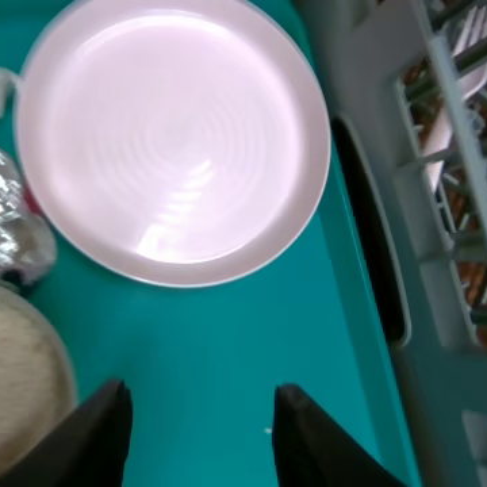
whats the distance to the teal tray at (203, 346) from the gripper fingers
(in centimeters) Answer in a sentence.
The gap is 17.1 cm.

Tell me if the pale plate at (172, 135) is further right than the fingers.
No.

Robot self-check: advance 8.3 cm in gripper direction; still short of the pale plate at (172, 135)?
Yes.

